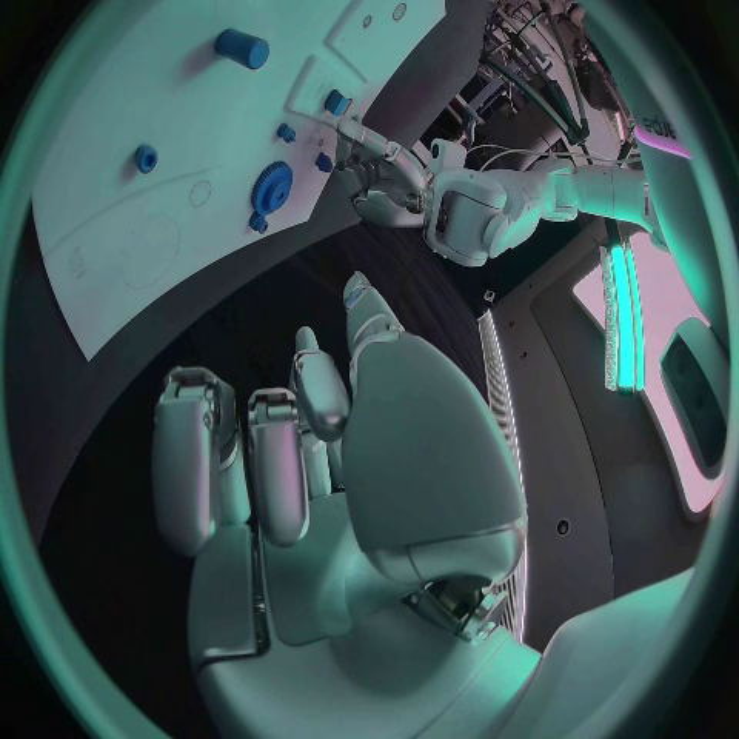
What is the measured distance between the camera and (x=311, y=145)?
0.701 ft

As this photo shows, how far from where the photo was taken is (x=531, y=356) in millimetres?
1665

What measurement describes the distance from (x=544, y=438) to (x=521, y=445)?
0.195 m

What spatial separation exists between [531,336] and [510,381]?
51.6 centimetres

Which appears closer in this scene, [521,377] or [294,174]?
[294,174]

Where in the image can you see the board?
[139, 202]

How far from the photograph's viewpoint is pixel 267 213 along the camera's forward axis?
227 mm

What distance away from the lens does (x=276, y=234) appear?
330mm

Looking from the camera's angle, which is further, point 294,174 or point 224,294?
point 224,294

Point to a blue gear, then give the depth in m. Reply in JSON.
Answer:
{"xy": [273, 193], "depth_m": 0.202}

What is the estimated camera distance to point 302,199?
305mm

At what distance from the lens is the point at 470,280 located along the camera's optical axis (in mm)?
2622

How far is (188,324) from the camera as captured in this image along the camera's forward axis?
252 millimetres

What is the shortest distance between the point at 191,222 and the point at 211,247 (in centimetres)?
5.4

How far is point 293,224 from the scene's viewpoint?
0.341m

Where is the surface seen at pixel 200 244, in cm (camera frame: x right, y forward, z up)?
(-18.5, 17.6, 11.4)

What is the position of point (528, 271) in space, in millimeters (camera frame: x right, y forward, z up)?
(2357, 2284, 1118)

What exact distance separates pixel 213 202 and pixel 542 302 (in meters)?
2.874
